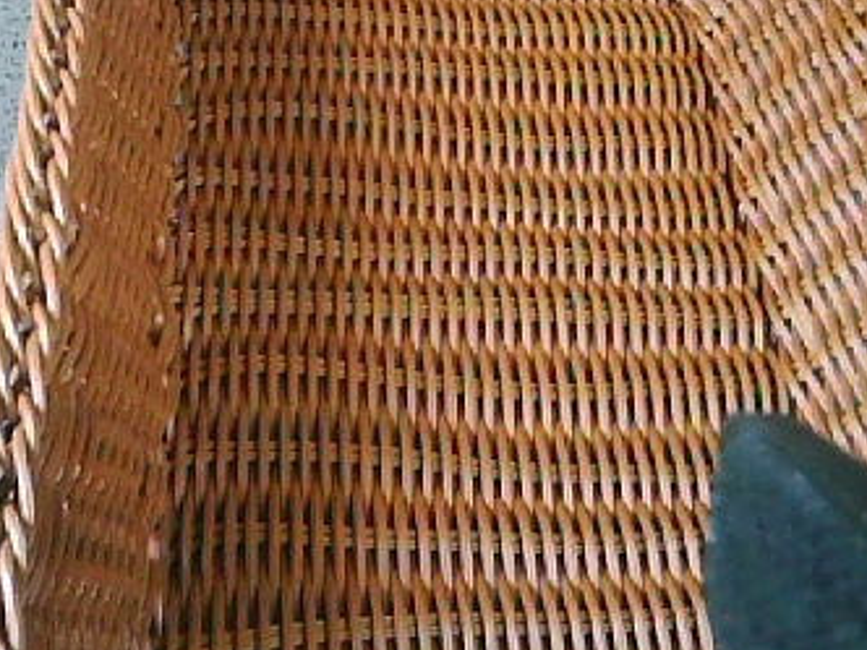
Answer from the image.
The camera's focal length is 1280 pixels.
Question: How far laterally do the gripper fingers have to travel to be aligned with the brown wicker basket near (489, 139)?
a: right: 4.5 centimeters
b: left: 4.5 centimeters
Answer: a

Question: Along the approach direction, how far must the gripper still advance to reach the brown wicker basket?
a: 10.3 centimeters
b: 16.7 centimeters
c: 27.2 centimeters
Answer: c

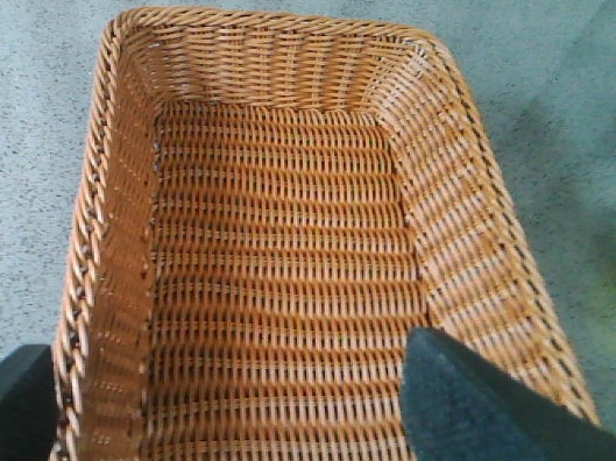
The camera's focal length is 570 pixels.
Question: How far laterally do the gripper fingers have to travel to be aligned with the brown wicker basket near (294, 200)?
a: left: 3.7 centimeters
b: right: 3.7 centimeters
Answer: b

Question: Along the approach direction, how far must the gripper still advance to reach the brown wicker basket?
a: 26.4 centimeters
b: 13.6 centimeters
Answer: a

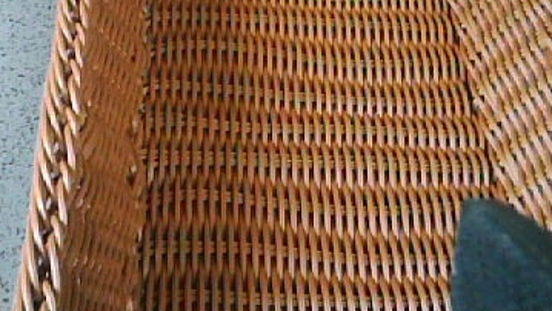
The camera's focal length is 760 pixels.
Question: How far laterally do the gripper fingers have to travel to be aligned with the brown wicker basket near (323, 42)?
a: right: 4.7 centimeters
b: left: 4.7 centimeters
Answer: a

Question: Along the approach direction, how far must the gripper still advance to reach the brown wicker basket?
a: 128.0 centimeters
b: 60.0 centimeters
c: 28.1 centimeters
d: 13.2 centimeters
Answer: c

